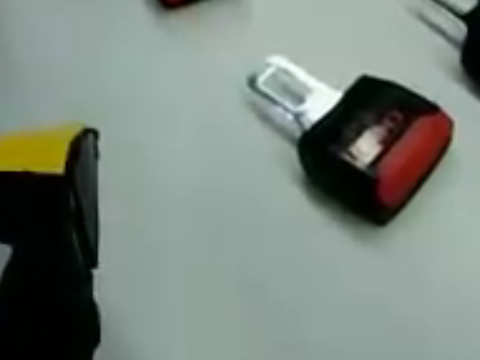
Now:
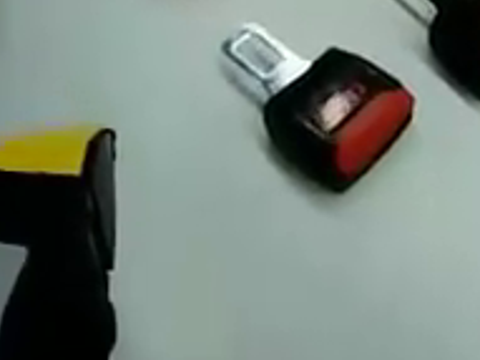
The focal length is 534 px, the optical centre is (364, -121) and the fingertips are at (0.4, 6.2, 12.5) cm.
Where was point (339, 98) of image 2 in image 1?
[376, 128]
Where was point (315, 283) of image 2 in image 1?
[362, 318]
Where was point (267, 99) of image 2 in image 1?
[300, 133]
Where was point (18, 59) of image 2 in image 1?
[34, 105]
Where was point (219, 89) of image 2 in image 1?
[249, 126]
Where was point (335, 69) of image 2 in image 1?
[369, 97]
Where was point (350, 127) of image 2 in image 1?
[391, 157]
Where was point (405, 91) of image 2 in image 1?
[444, 115]
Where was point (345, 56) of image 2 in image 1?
[377, 83]
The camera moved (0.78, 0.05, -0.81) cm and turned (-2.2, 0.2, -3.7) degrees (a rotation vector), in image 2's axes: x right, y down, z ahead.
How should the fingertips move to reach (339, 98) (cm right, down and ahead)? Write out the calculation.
Same point in image 1: (376, 128)
Lens distortion: too large to triangulate
Depth ≈ 20.0 cm
Right of the camera ≈ -1.0 cm
Down from the camera ≈ 8.7 cm
From the fingertips = (right, down, depth) - fingertips = (-1.0, 8.7, 20.0) - (0.4, 6.2, 12.5) = (-1.4, 2.5, 7.5) cm
If I closed now, would that point be between the fingertips? no
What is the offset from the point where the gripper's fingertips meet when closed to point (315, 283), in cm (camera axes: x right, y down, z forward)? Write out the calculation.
Same point in image 1: (362, 318)
Lens distortion: too large to triangulate
Depth ≈ 15.9 cm
Right of the camera ≈ -1.8 cm
Down from the camera ≈ 15.3 cm
From the fingertips = (right, down, depth) - fingertips = (-1.8, 15.3, 15.9) - (0.4, 6.2, 12.5) = (-2.2, 9.1, 3.4) cm
If I closed now, would that point be between the fingertips? no
